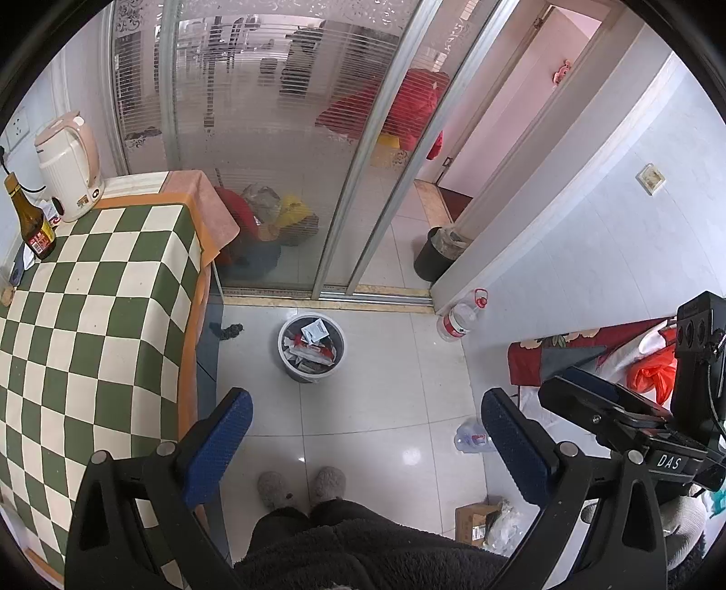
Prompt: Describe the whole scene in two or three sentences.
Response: A wide-angle view looks down on a small tiled room, with a table or counter under a checkered cloth on the left and sliding glass doors ahead. An open bin holding rubbish stands on the floor, with plastic bottles and a cardboard box over to the right. Black gripper jaws with blue pads reach in from the bottom, and a person's shoes show between them.

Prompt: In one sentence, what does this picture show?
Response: It shows a gripper's view of a tiled indoor space with a checkered tablecloth, a bin on the floor and sliding glass doors.

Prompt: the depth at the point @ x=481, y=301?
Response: 1.27 m.

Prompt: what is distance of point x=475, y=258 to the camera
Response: 1.23 m.

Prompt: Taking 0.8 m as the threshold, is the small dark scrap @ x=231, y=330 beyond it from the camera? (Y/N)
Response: Y.

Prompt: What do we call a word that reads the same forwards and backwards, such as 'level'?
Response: It is called a palindrome.

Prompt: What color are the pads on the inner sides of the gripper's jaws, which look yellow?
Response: Blue

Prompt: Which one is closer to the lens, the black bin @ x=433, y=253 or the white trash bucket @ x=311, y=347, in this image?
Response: The white trash bucket.

